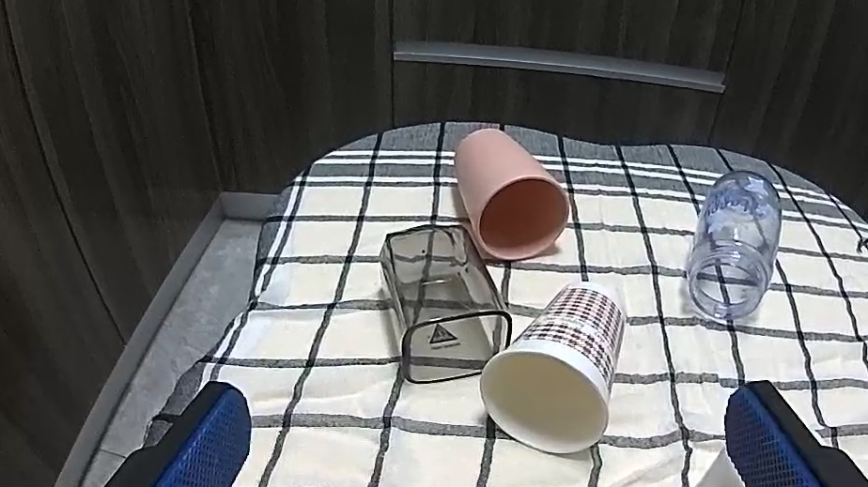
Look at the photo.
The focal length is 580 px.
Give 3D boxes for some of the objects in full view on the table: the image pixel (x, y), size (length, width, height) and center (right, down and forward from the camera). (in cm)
white paper cup: [549, 390]; [8.7, 7.0, 6.9]; [7.1, 6.8, 32.8] cm

